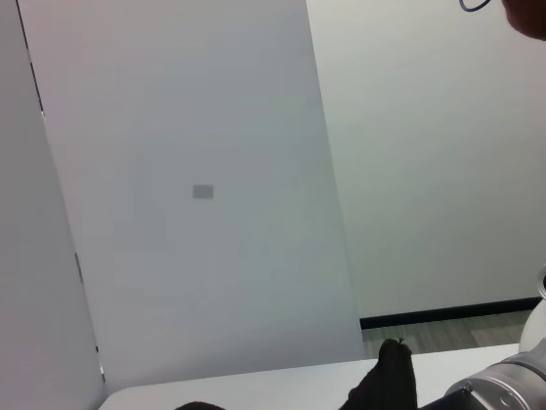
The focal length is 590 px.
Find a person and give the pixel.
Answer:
(543, 11)

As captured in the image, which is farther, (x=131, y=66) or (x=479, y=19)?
(x=479, y=19)

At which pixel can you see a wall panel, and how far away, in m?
[183,187], 0.868 m

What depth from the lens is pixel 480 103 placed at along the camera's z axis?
2.228 meters

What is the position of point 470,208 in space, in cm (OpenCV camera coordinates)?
(75.5, 1.5, 230.5)

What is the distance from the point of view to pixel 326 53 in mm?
2215

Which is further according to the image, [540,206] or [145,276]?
[540,206]

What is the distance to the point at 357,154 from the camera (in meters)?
2.279

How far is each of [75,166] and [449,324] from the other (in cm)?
192.3

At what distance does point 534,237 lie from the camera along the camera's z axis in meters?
2.321

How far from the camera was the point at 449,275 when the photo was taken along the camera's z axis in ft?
7.740

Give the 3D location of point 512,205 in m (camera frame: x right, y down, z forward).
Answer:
(0.910, 0.004, 2.300)

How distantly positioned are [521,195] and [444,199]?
0.282m

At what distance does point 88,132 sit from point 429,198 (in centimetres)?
168.9

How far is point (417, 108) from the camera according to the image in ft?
7.341

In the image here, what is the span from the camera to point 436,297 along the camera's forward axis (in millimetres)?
2379

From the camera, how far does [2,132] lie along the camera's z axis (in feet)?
2.448

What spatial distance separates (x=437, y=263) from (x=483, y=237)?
0.200 meters
